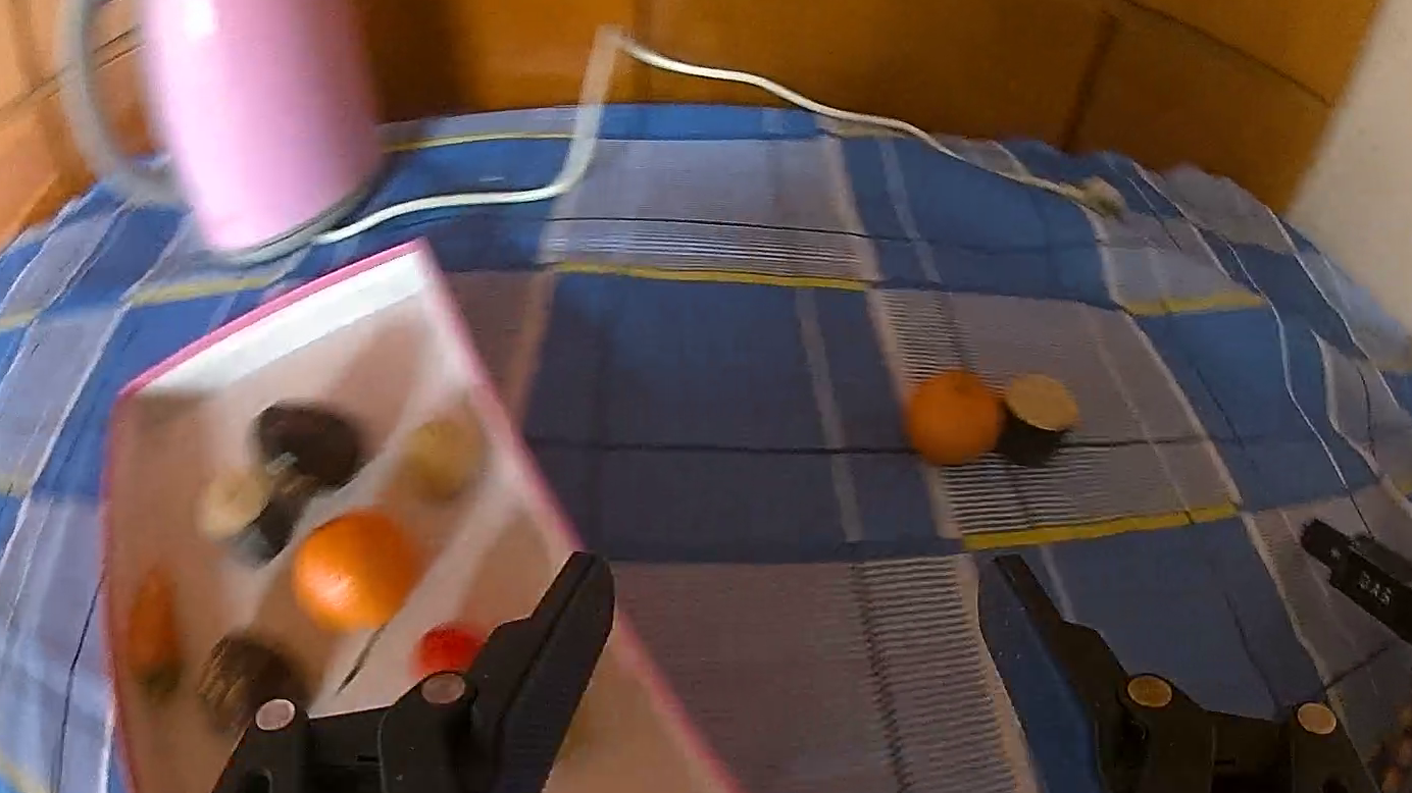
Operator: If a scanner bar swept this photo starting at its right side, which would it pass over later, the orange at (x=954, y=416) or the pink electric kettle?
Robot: The pink electric kettle.
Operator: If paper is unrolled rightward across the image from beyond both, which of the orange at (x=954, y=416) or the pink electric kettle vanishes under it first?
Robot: The pink electric kettle.
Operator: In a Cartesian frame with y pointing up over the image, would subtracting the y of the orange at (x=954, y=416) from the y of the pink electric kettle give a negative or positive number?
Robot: Positive.
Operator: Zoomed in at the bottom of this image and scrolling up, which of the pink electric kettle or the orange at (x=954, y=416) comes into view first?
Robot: The orange.
